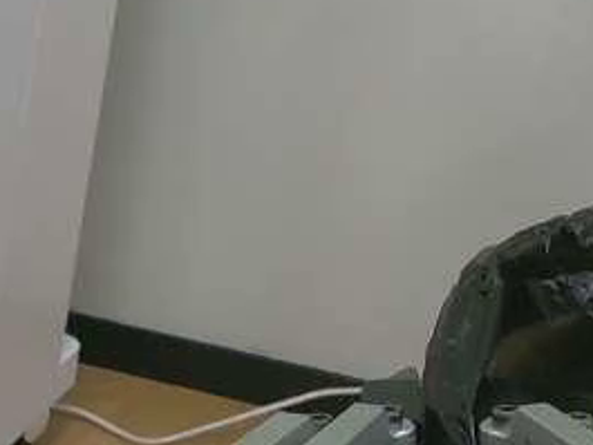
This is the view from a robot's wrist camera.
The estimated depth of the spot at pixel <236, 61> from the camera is 986 millimeters.
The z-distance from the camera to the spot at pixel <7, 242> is 676 millimeters.
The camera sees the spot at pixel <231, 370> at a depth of 1050 millimeters.
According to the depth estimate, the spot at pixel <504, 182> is 962 millimeters from the camera.
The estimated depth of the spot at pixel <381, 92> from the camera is 965 millimeters.
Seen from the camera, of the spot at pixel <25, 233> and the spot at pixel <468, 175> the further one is the spot at pixel <468, 175>.
